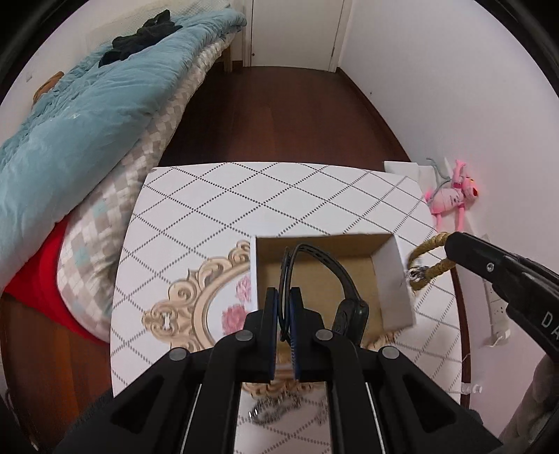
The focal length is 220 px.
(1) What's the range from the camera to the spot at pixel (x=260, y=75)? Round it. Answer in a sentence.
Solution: From the viewpoint of this photo, the spot at pixel (x=260, y=75) is 58in away.
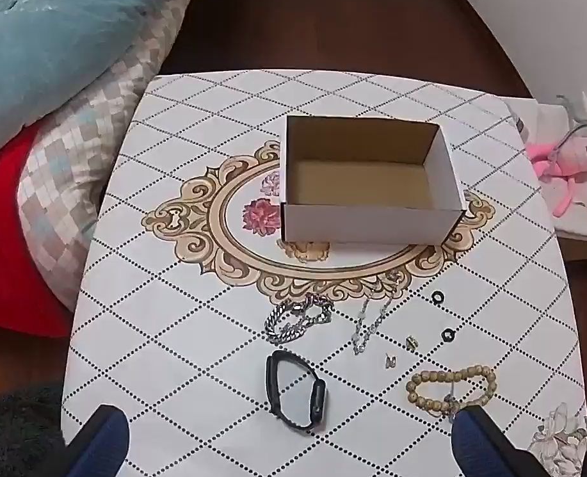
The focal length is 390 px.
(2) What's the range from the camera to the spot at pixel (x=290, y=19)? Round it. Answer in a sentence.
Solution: From the viewpoint of this photo, the spot at pixel (x=290, y=19) is 56in away.
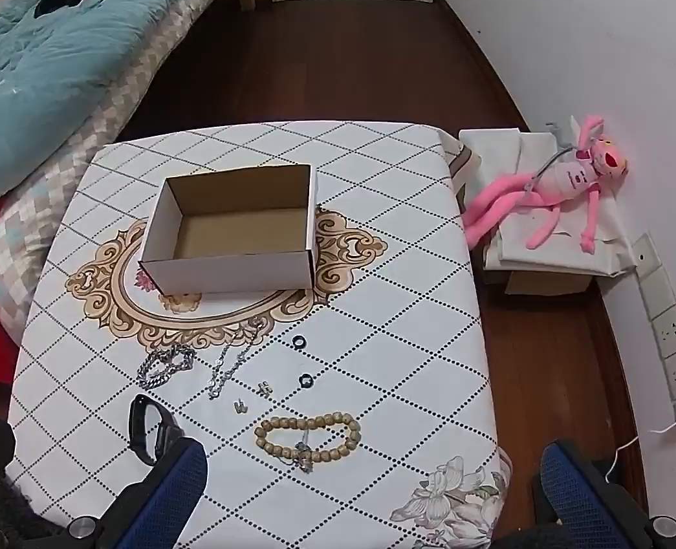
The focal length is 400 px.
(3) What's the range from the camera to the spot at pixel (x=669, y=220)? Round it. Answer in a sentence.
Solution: From the viewpoint of this photo, the spot at pixel (x=669, y=220) is 23in away.
